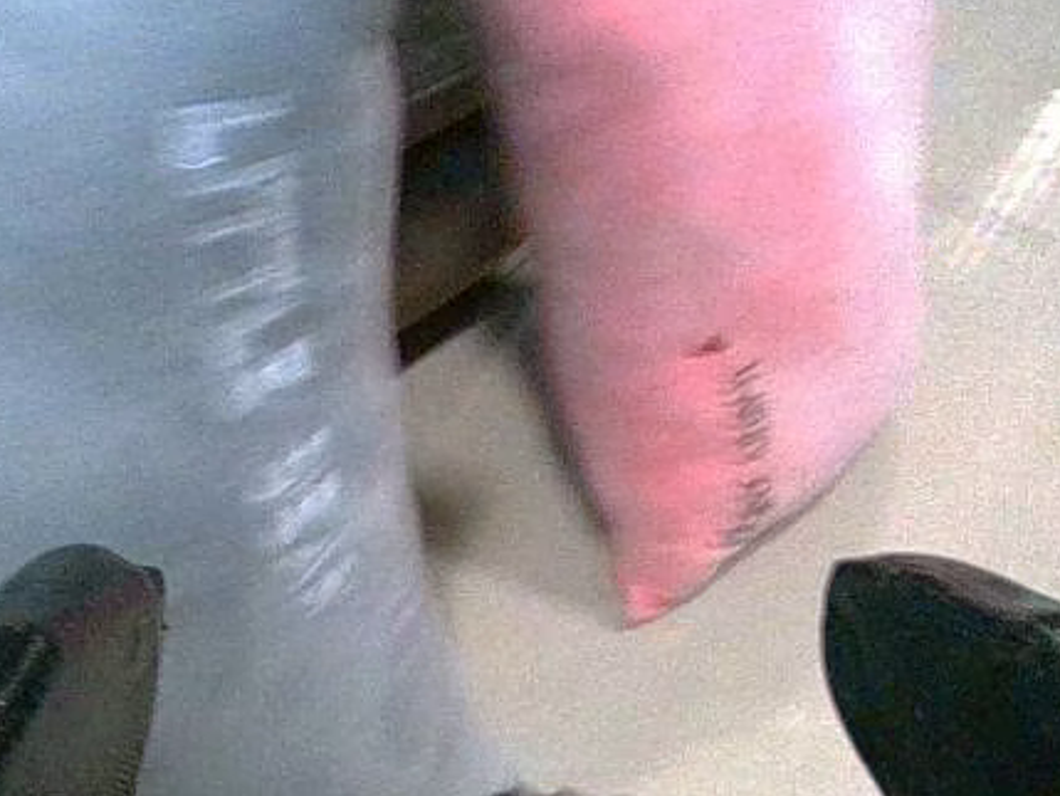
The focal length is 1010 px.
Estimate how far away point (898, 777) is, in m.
0.09
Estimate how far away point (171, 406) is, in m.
0.25
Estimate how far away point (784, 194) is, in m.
0.43
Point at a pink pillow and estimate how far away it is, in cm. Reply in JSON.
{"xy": [712, 90], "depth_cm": 39.3}
